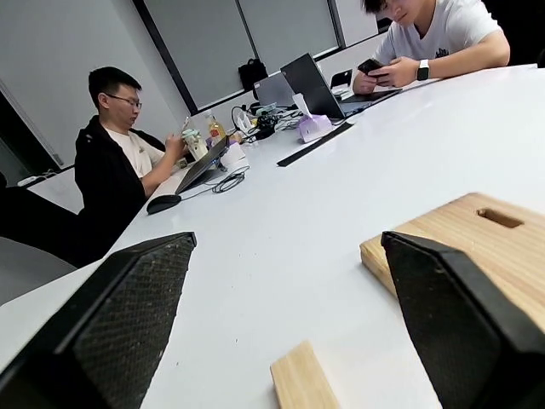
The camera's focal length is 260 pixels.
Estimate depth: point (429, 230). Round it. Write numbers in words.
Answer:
twenty-five centimetres
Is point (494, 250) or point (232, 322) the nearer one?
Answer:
point (494, 250)
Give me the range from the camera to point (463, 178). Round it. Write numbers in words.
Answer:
thirty-five centimetres
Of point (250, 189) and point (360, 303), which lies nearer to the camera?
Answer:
point (360, 303)
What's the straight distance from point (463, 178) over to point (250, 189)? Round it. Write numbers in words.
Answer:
forty-three centimetres
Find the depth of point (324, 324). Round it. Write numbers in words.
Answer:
twenty-four centimetres
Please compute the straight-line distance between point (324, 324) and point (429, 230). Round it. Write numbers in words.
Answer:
thirteen centimetres
